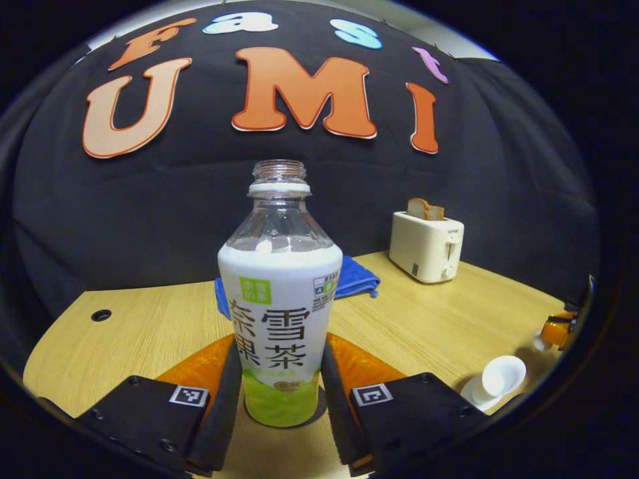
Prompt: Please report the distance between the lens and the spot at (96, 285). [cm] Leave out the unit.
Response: 11.4

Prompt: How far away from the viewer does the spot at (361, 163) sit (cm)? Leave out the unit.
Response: 20.0

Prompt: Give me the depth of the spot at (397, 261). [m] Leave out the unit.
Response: 0.221

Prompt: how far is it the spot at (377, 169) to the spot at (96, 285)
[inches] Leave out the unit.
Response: 12.6

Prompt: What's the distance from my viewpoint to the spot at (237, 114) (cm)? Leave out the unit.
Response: 13.5

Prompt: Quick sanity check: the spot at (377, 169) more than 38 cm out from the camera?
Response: no

